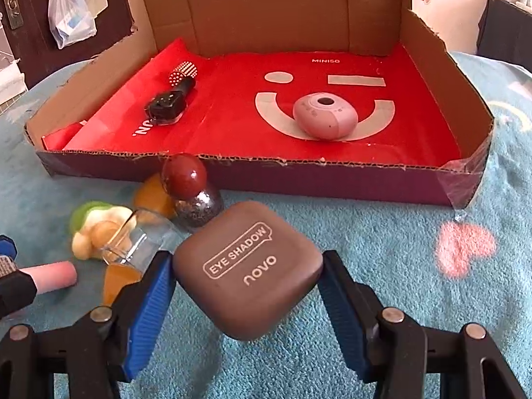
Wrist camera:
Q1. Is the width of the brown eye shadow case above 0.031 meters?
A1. yes

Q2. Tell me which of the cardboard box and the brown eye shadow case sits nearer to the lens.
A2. the brown eye shadow case

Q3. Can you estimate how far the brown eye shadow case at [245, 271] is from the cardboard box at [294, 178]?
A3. 0.085 meters

